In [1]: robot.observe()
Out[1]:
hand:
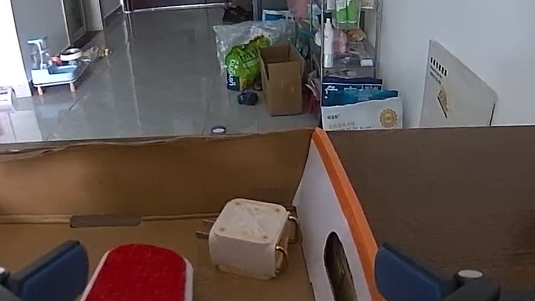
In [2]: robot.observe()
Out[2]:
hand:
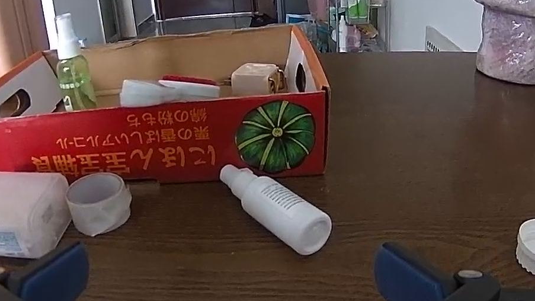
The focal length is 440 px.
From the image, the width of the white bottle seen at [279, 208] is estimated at 2.8 centimetres.
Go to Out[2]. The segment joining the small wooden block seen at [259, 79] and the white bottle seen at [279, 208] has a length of 22.7 centimetres.
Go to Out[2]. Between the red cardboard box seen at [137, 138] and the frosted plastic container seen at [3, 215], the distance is 11.4 centimetres.
